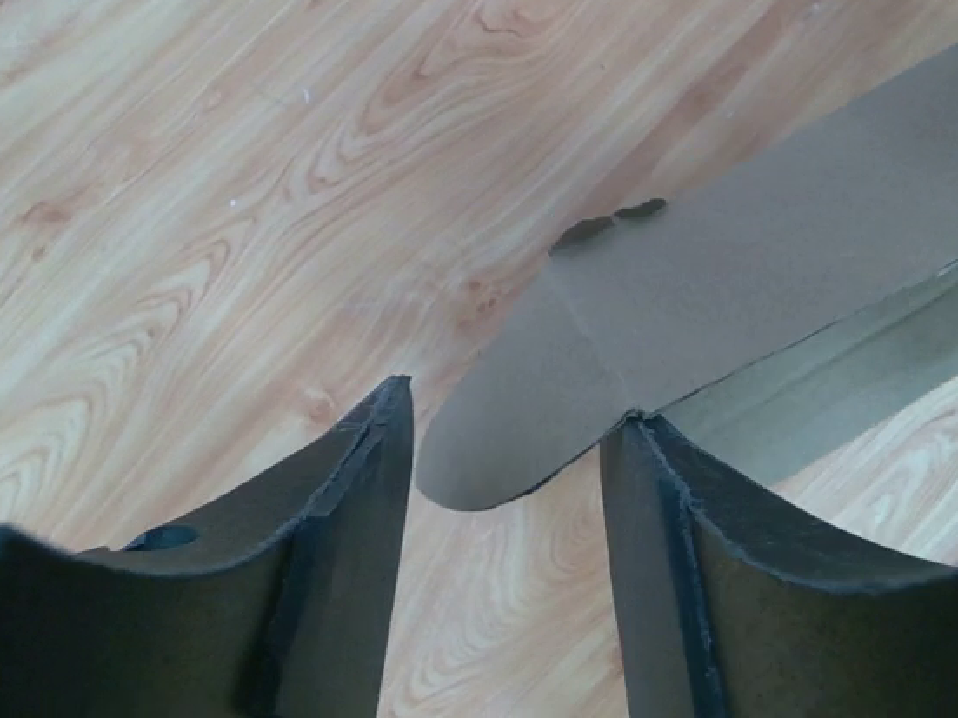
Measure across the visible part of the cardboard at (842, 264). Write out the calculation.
Actual size ≈ 6.1 cm
Edges: (780, 145), (912, 397)
Apparent size = √((912 − 780)² + (397 − 145)²) = 284 px
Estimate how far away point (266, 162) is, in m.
0.370
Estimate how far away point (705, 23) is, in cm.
36.3
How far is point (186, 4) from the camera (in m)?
0.385
